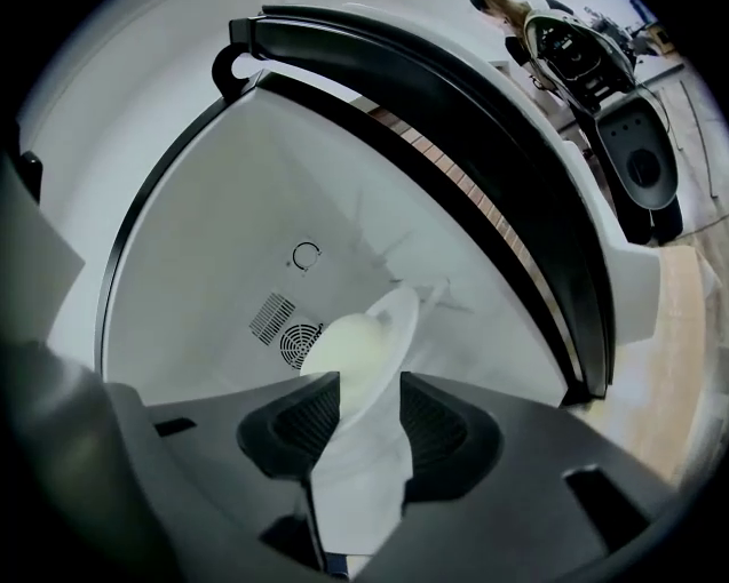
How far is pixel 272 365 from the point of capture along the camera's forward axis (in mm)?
267

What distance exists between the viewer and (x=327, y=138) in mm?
75

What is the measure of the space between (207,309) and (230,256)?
104 mm

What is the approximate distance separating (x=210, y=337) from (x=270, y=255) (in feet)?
0.618

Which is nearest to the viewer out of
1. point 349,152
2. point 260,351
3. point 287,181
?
point 349,152

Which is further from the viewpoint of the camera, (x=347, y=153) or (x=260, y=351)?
(x=260, y=351)

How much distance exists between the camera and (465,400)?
0.065 meters

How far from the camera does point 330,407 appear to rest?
0.307 feet

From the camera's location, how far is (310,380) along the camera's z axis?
0.299 feet

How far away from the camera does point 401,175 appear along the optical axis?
0.077 m

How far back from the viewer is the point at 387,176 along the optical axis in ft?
0.256

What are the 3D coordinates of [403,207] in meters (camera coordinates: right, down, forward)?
(0.022, -0.048, 0.091)

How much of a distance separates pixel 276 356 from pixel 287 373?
0.037 m

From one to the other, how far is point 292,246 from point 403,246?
7.90 inches

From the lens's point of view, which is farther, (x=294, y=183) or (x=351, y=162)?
(x=294, y=183)

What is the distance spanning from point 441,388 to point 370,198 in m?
0.119

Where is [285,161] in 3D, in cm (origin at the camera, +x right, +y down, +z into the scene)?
(-6.2, -10.1, 10.9)

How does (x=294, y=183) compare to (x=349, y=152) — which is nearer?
(x=349, y=152)

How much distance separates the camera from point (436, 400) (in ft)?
0.231

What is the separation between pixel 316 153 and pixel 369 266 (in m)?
0.188

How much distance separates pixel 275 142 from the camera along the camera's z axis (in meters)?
0.092

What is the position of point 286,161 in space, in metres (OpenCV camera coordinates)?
(-0.061, -0.101, 0.109)

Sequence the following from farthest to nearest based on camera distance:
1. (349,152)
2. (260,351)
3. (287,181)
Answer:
1. (260,351)
2. (287,181)
3. (349,152)
